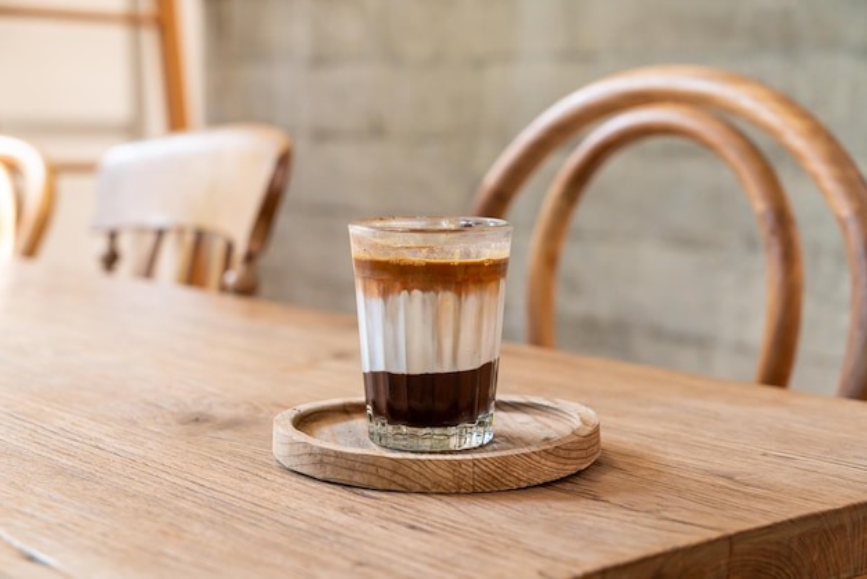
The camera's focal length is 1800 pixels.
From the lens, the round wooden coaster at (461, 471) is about 0.72 m away.
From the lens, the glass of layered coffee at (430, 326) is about 0.77 m away.
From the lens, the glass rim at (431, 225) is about 0.81 m away.
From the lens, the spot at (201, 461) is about 0.77 m away.
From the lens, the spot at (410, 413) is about 0.77 m away.
